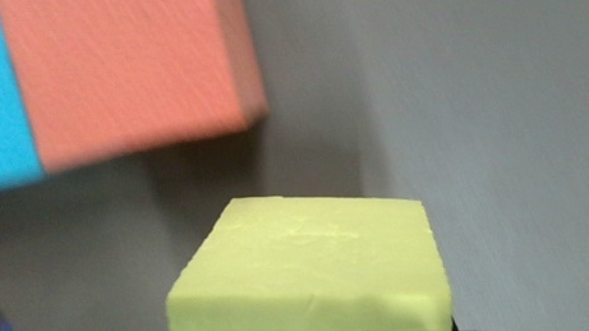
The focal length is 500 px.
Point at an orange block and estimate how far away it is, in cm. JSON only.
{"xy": [123, 22], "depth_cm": 13.9}
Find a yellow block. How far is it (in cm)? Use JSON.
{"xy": [311, 304], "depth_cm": 10.7}
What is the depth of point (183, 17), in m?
0.140
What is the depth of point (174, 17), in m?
0.140
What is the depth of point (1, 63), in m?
0.138
